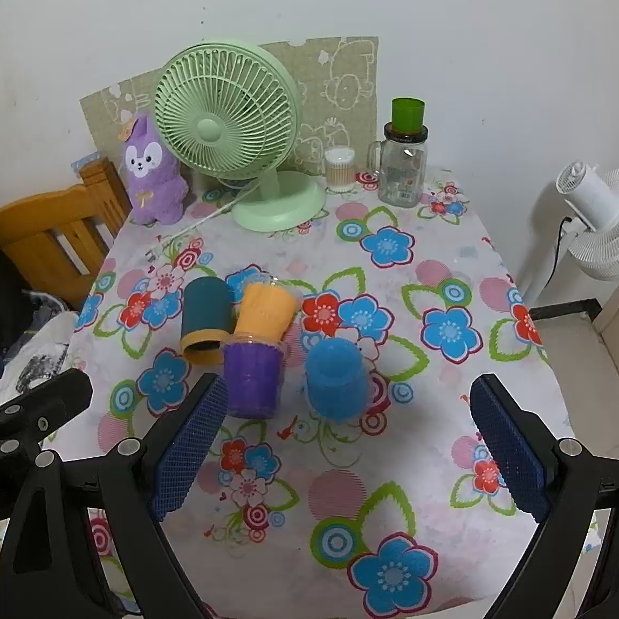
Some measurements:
In a photo editor, should I drag the purple cup at <250, 378> right or left to bring it horizontally closer to the white floor fan? Format: JSON
Answer: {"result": "right"}
If the image were rotated 90 degrees clockwise, would the purple cup at <250, 378> be above or below the white floor fan? Format: JSON
Answer: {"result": "above"}
Does the blue cup at <337, 378> fail to be farther from the lens than the white floor fan? Format: JSON
Answer: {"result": "yes"}
If the lens is focused on the white floor fan, should I tell the photographer to turn the focus nearer or farther to sharpen the blue cup at <337, 378>? Format: JSON
Answer: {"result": "nearer"}
